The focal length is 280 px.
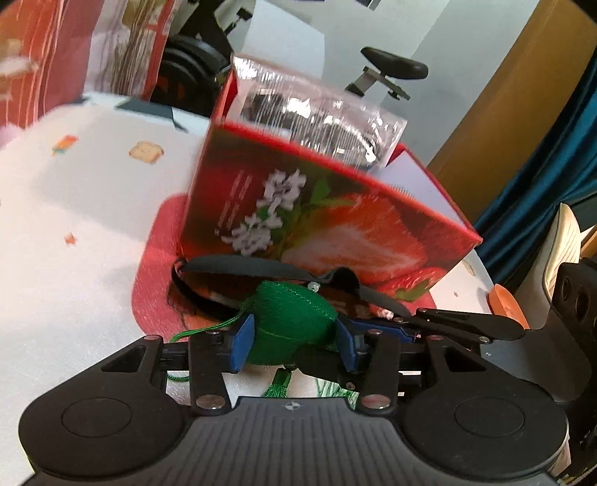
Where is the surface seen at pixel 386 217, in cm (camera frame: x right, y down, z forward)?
(6.9, -2.0, 21.1)

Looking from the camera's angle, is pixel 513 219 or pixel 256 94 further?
pixel 513 219

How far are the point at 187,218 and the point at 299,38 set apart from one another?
850 mm

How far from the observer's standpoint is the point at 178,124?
0.363 m

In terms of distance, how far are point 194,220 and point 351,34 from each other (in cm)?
107.8

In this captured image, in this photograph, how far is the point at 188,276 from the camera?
201 mm

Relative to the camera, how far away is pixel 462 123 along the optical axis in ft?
2.111

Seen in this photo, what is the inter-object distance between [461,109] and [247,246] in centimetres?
78.6

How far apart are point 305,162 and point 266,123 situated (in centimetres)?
15.4

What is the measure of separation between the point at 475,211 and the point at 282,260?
867 millimetres

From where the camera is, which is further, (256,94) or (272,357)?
(256,94)

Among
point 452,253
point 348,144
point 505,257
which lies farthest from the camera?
point 505,257

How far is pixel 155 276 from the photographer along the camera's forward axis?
7.43 inches

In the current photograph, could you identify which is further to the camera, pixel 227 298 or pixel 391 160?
pixel 391 160

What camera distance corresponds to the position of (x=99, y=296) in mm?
153

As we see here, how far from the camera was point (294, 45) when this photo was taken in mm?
728

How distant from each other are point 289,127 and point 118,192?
0.648ft

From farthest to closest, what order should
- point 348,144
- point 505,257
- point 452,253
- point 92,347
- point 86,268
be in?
point 505,257, point 348,144, point 452,253, point 86,268, point 92,347

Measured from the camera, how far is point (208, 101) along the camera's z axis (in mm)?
763

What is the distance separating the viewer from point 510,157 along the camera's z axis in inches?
26.26

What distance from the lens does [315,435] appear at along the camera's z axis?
4.8 centimetres

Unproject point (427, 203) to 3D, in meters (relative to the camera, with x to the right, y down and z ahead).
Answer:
(0.168, -0.053, 0.335)

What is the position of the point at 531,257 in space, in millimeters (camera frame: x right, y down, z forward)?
(663, 35, 591)
